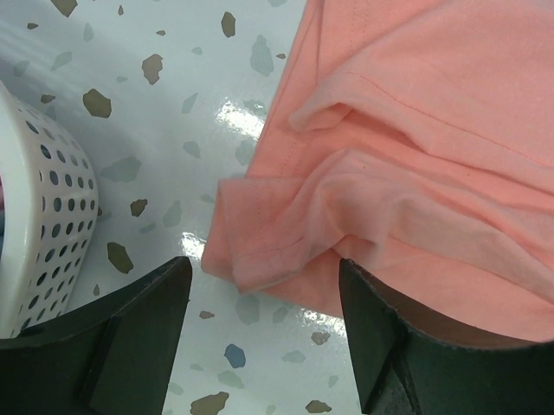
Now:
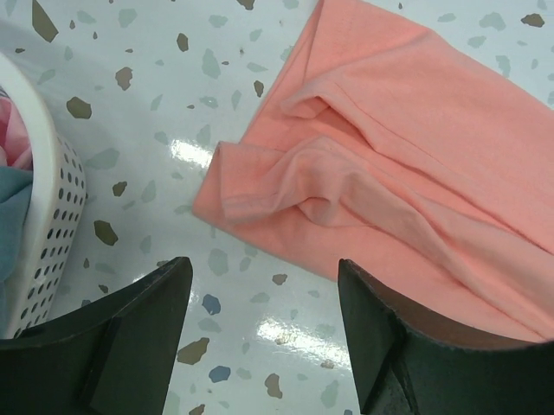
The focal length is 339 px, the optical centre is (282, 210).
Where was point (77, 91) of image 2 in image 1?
[96, 81]
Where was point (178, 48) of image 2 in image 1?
[222, 33]
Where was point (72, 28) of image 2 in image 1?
[94, 0]
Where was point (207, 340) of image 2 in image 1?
[226, 395]
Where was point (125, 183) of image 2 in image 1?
[145, 201]
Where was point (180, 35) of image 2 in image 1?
[226, 14]
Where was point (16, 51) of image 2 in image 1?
[28, 27]
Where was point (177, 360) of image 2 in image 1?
[190, 412]
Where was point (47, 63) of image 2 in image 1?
[63, 44]
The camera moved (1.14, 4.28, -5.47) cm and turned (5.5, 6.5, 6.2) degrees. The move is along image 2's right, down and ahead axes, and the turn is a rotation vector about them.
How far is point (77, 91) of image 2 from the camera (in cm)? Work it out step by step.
In image 1: (96, 81)
Lens distortion: small
Corrected for the turn = (96, 81) rotated by (-5.5, -6.5, -6.2) degrees = (37, 133)
Shift in y = 133 − 91 = 42 px
Pixels from centre = 133 − 210 = -77 px
Depth = (focal length × move down − pixels from centre × move ahead) ÷ shift = (339 × 4.28 − (-77) × (-5.47)) ÷ 42 = (1450.92 − 421.19) ÷ 42 = 1029.73 ÷ 42 = 24.5 cm
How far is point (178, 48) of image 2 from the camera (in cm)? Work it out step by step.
In image 1: (222, 33)
Lens distortion: small
Corrected for the turn = (222, 33) rotated by (-5.5, -6.5, -6.2) degrees = (168, 77)
Shift in y = 77 − 48 = 29 px
Pixels from centre = 77 − 210 = -133 px
Depth = (focal length × move down − pixels from centre × move ahead) ÷ shift = (339 × 4.28 − (-133) × (-5.47)) ÷ 29 = (1450.92 − 727.51) ÷ 29 = 723.41 ÷ 29 = 24.9 cm
